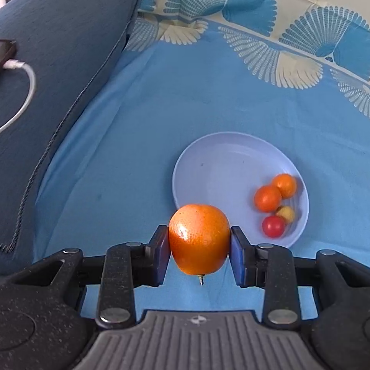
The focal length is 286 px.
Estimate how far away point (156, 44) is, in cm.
54.3
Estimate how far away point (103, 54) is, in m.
0.445
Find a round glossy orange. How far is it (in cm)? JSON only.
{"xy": [199, 239], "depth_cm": 12.6}
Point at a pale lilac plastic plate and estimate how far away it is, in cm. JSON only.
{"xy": [209, 161], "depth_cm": 41.7}
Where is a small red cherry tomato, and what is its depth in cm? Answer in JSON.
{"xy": [273, 226], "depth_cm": 35.7}
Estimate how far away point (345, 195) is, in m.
0.440
